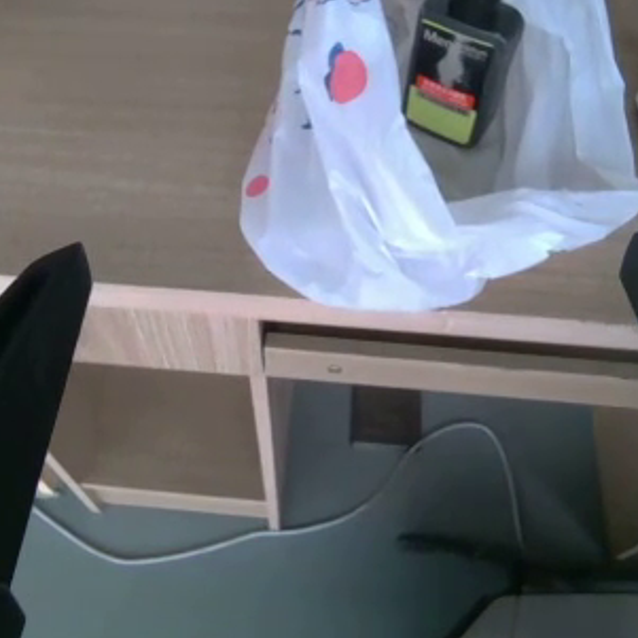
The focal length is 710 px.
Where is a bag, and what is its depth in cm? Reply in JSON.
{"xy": [388, 219], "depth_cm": 35.9}
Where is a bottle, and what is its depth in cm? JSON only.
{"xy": [469, 28], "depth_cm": 43.8}
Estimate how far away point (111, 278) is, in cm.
44.8
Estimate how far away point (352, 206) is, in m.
0.37
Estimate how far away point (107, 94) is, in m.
0.55
